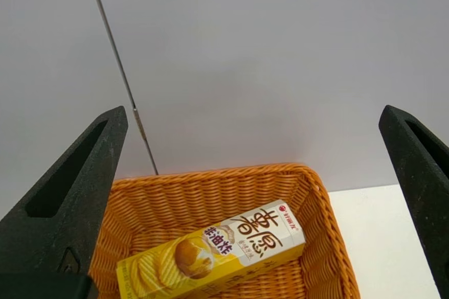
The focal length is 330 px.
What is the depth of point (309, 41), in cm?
32.4
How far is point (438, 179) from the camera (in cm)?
8.3
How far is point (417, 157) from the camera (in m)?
0.093
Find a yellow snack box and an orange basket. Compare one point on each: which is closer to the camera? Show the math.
Yellow snack box: at (176, 273), depth: about 36.6 cm
Orange basket: at (162, 206), depth: about 45.9 cm
Comparison: 36.6 < 45.9
Answer: yellow snack box
